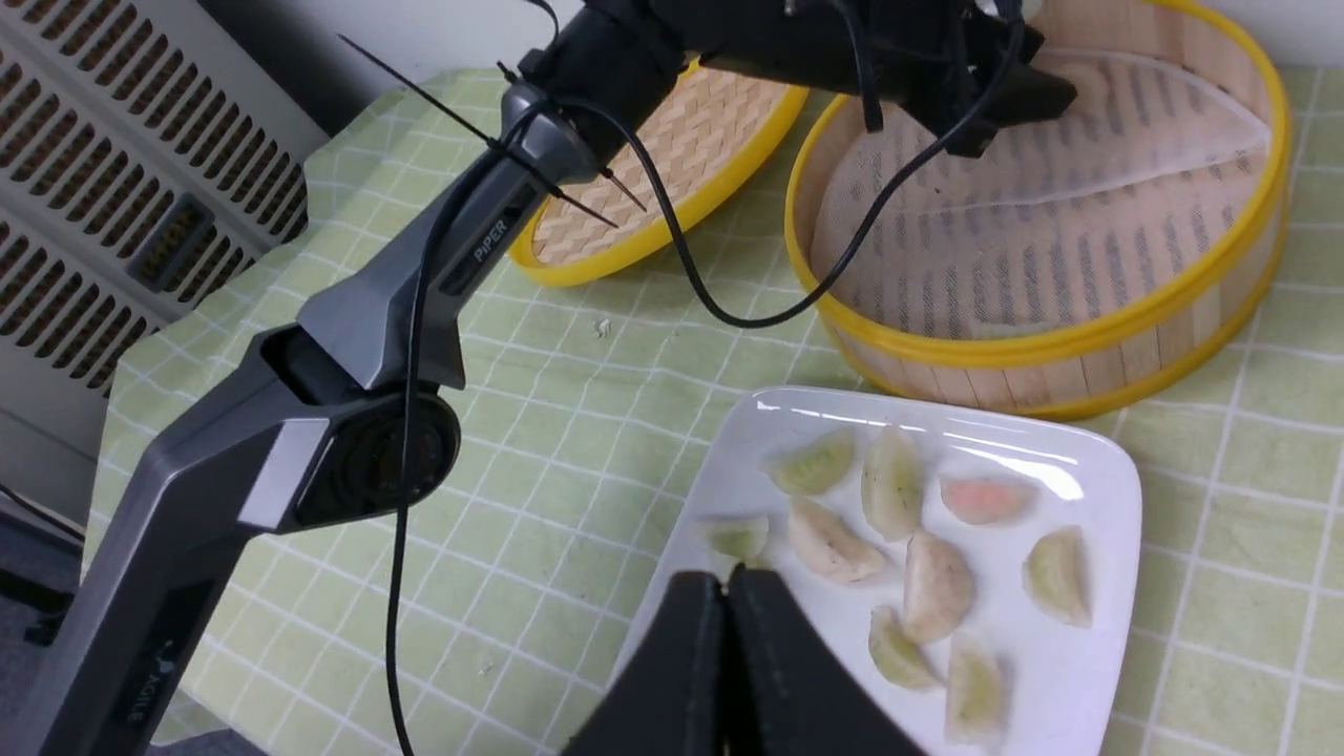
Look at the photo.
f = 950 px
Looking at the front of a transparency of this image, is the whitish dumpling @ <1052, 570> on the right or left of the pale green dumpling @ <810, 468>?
right
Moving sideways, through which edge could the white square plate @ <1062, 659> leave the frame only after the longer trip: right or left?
left
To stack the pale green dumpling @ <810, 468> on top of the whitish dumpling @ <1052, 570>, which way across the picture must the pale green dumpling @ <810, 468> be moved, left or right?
right
